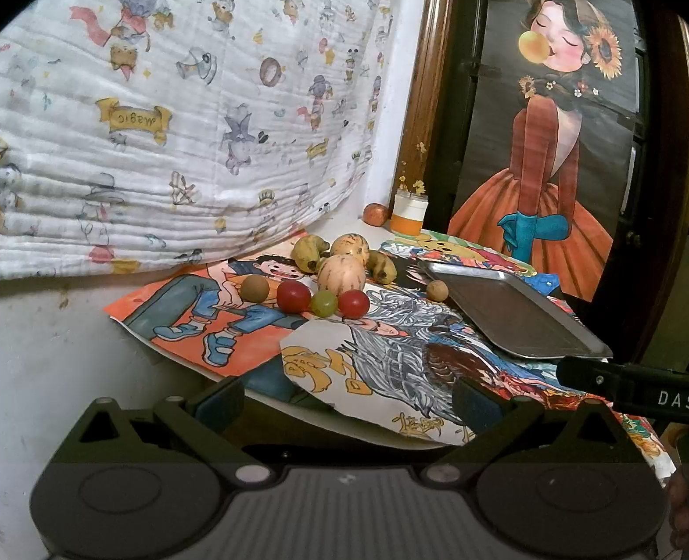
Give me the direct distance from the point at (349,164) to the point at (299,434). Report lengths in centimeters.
approx 52.3 centimeters
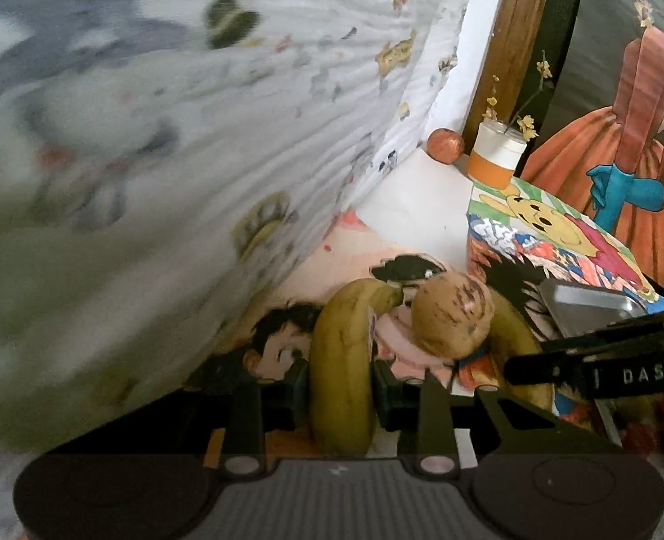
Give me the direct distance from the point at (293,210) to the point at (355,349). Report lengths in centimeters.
approx 6.4 centimeters
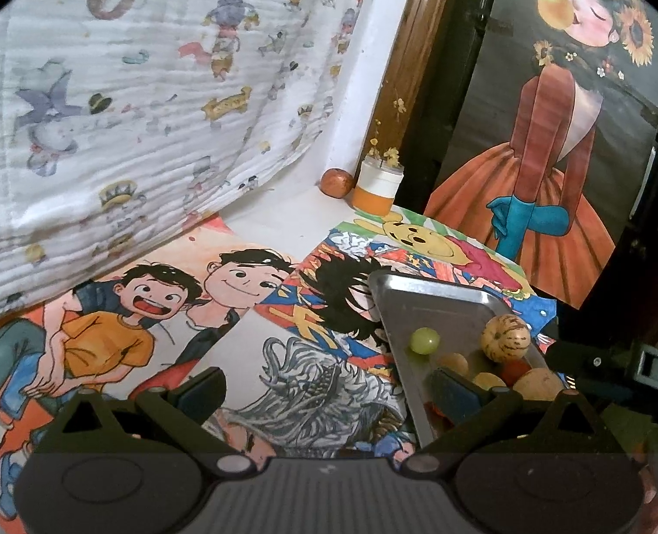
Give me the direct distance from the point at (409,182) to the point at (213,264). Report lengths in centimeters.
approx 68.7 centimeters
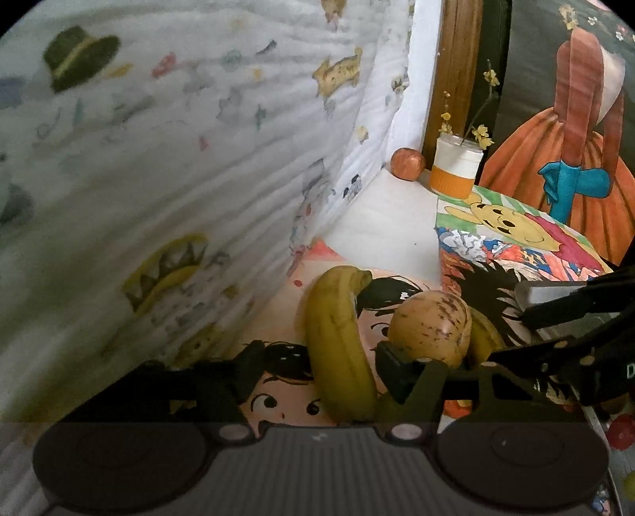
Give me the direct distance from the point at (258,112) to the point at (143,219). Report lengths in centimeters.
approx 5.4 centimeters
